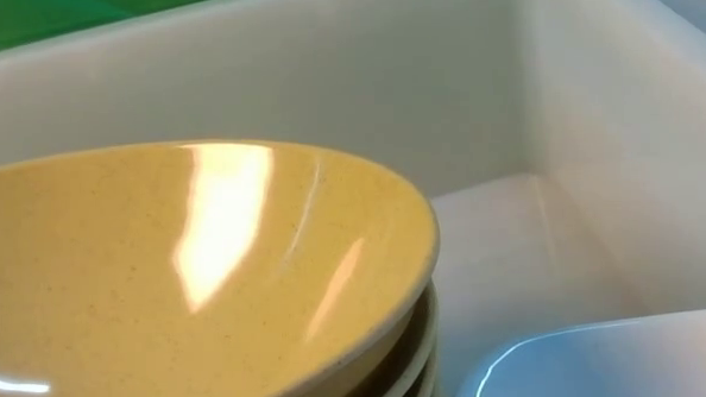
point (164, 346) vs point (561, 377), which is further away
Point (164, 346)
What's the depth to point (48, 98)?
60.9 centimeters
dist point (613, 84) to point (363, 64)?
16.5 centimeters
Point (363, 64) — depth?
62.2 centimeters
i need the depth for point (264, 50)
61.2 centimeters
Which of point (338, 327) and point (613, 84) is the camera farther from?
Point (613, 84)
